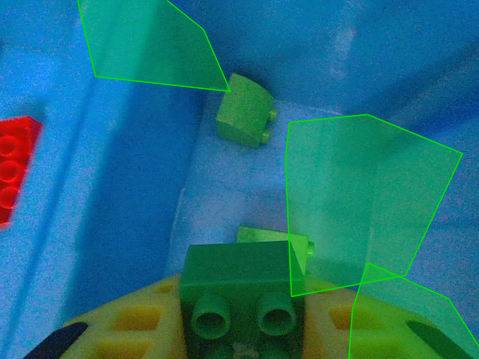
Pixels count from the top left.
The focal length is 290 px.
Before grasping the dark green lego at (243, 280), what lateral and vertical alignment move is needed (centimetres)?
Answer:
left 0.1 cm, then up 1.7 cm
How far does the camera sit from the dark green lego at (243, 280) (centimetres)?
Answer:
7.4 cm
